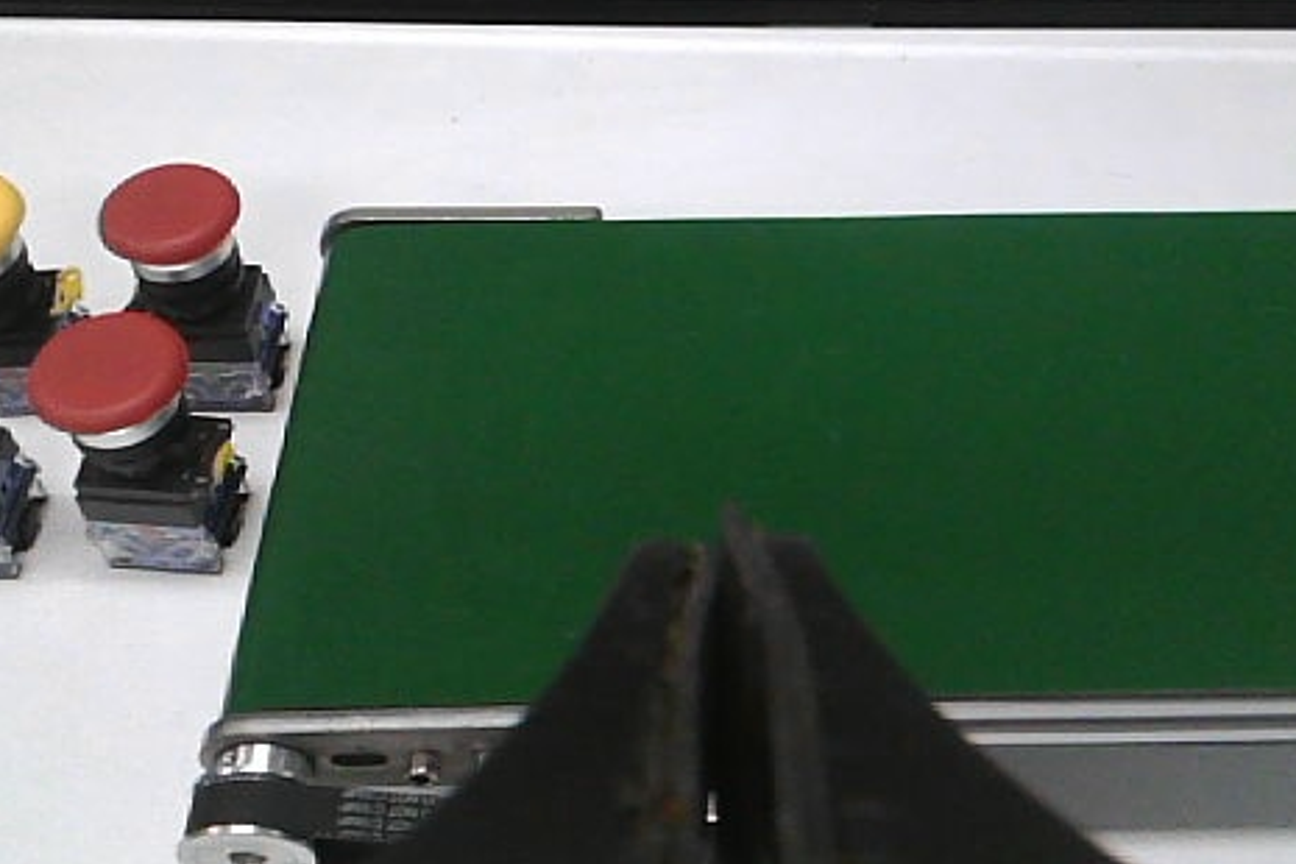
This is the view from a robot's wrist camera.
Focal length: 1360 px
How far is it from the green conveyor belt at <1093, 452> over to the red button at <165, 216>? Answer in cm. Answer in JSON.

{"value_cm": 25.7}

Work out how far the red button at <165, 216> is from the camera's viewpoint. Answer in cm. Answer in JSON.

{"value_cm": 38.1}

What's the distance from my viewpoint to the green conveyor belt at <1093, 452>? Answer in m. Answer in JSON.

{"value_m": 0.338}

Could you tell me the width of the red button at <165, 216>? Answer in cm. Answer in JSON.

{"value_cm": 3.7}

